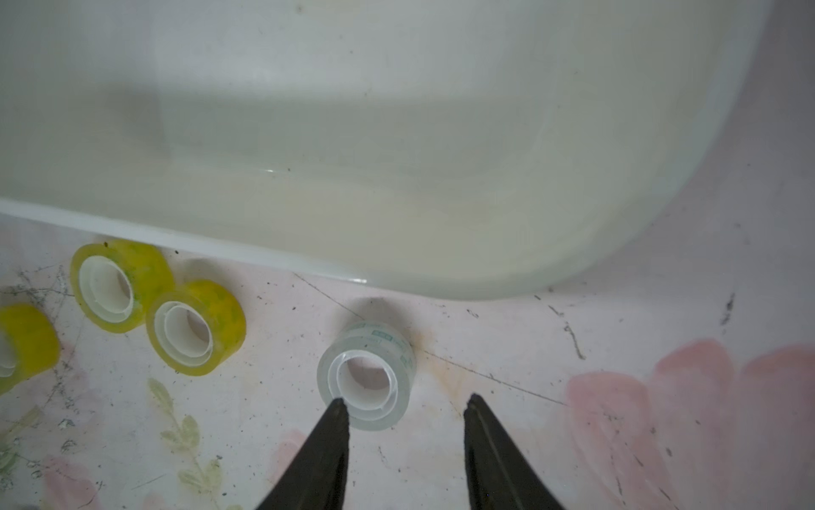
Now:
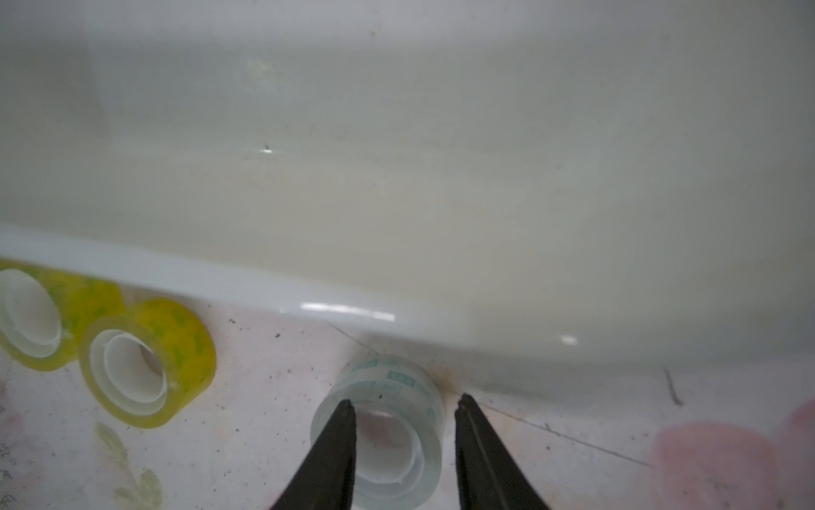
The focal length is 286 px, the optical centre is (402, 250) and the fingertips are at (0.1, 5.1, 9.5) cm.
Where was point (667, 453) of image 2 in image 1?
[575, 395]
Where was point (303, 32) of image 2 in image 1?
[317, 91]
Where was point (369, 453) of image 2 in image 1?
[361, 393]
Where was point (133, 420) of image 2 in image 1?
[185, 370]
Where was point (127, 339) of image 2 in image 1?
[183, 308]
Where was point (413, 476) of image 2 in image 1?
[391, 403]
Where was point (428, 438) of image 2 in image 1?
[400, 376]
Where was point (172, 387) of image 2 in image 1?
[215, 345]
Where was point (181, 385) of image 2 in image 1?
[222, 344]
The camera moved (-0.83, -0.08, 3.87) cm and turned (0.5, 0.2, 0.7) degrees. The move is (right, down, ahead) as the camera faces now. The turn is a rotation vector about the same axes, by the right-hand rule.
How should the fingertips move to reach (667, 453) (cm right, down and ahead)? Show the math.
In image 1: (575, 395)
Lens distortion: small
Corrected for the turn = (575, 395) rotated by (-0.5, -0.2, -0.7) degrees = (576, 396)
Disparity in x = 576 - 667 = -91 px
Pixels from centre = 576 - 402 = 174 px
Depth = (focal length * move right - pixels from centre * move ahead) / disparity = (286 * (-0.83) - 174 * 3.87) / (-91) = (-237.38 - 673.38) / (-91) = -910.76 / (-91) = 10.0 cm
Right of the camera ~ 9.3 cm
Down from the camera ~ 6.6 cm
From the fingertips = (right, down, depth) - fingertips = (9.3, 6.6, 10.0) - (0.1, 5.1, 9.5) = (9.2, 1.5, 0.5) cm
Between the fingers? no
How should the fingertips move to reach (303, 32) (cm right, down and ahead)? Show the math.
In image 1: (317, 91)
Lens distortion: small
Corrected for the turn = (317, 91) rotated by (-0.5, -0.2, -0.7) degrees = (314, 95)
Disparity in y = 95 - 32 = 63 px
Pixels from centre = 95 - 250 = -155 px
Depth = (focal length * move down - pixels from centre * move ahead) / disparity = (286 * (-0.08) - (-155) * 3.87) / 63 = (-22.88 - (-599.85)) / 63 = 576.97 / 63 = 9.2 cm
Right of the camera ~ -3.2 cm
Down from the camera ~ -6.5 cm
From the fingertips = (right, down, depth) - fingertips = (-3.2, -6.5, 9.2) - (0.1, 5.1, 9.5) = (-3.3, -11.6, -0.3) cm
Between the fingers? no
